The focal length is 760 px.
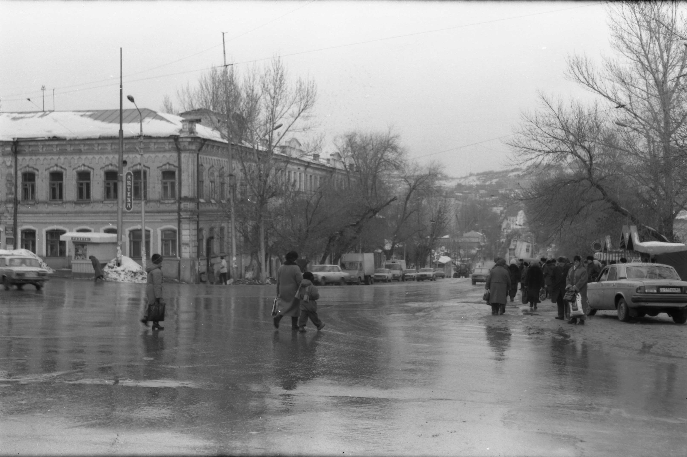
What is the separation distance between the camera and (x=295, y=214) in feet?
190

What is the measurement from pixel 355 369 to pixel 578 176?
2759 centimetres

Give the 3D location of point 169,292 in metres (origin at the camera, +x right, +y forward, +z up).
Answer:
(-7.54, 32.75, -2.78)

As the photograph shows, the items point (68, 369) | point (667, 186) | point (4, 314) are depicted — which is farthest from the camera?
point (667, 186)

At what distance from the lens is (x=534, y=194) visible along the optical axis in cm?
3825

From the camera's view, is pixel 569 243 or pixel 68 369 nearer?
pixel 68 369

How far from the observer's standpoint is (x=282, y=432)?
288 inches

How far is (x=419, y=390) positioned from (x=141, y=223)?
4481cm

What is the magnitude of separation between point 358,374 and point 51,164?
4920cm

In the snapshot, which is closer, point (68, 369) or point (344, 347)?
point (68, 369)

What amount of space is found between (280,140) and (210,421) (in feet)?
151

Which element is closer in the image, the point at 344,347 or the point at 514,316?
the point at 344,347

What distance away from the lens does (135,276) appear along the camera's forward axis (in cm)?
4338

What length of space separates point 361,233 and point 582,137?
34557 millimetres

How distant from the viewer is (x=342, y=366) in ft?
38.3

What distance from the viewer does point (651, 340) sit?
16.2 meters

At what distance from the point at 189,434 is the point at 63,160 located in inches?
2024

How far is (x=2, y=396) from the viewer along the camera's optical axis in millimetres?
8703

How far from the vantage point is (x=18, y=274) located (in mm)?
29875

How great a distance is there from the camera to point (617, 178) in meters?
36.4

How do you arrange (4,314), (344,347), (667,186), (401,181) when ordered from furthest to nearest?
(401,181) → (667,186) → (4,314) → (344,347)

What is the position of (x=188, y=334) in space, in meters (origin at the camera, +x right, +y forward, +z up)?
(-3.23, 15.72, -2.21)

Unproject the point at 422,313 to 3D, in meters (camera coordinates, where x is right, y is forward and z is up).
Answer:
(2.49, 23.95, -2.71)
